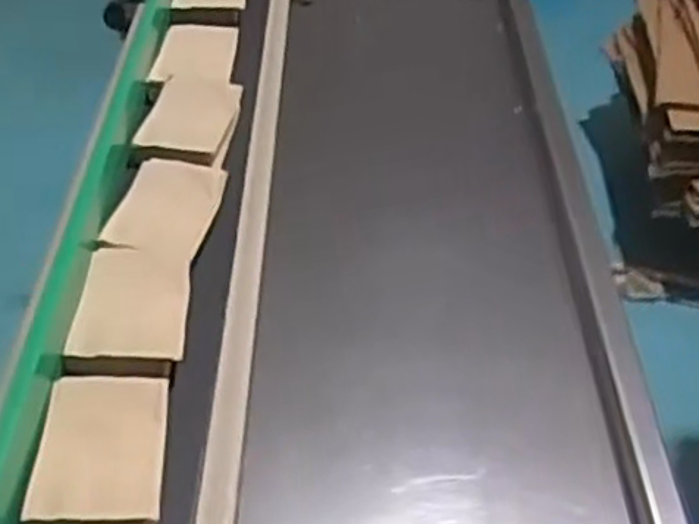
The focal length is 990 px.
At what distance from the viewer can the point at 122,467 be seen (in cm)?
57.0

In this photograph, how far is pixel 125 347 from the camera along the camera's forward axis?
2.113ft

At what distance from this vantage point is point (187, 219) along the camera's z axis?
2.465ft

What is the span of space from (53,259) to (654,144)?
4.599ft

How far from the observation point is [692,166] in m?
1.849

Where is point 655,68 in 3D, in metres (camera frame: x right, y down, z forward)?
(0.599, -0.390, 2.042)

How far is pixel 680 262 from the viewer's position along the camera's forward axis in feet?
6.207

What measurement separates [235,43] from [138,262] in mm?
356

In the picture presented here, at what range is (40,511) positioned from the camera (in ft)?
1.797

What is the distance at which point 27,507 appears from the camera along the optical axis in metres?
0.549

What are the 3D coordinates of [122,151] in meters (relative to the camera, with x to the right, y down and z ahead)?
(-0.198, -0.096, 0.838)

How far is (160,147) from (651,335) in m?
1.310

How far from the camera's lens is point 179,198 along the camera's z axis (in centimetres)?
77.0

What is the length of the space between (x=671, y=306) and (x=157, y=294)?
1477 millimetres

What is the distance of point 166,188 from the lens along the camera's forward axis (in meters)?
0.775

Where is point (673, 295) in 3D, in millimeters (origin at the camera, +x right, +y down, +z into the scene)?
(610, 60, 2004)

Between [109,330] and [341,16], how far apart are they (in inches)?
23.56

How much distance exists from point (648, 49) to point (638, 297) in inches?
19.59
